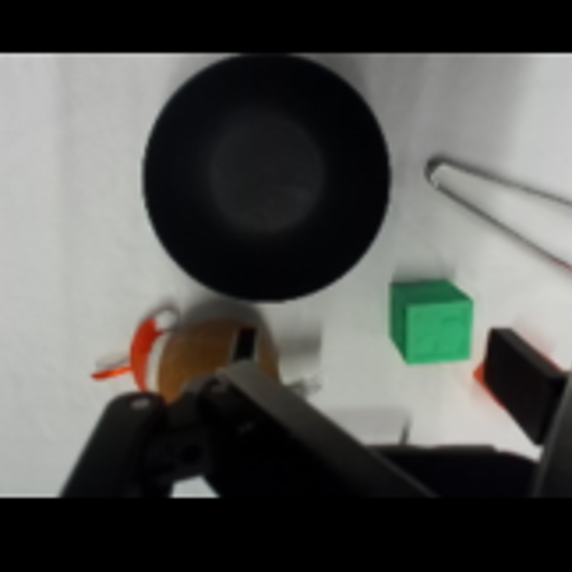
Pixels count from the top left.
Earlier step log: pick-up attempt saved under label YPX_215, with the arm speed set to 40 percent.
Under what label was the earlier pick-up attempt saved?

YPX_215

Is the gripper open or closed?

The gripper is open, with a wide gap between its fingers.

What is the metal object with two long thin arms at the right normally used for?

It looks like a pair of tongs, which are normally used for gripping and lifting things.

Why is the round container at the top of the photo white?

The round container at the top is actually black, not white.

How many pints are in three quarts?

Six pints

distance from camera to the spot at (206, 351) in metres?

Approximately 0.330 m.

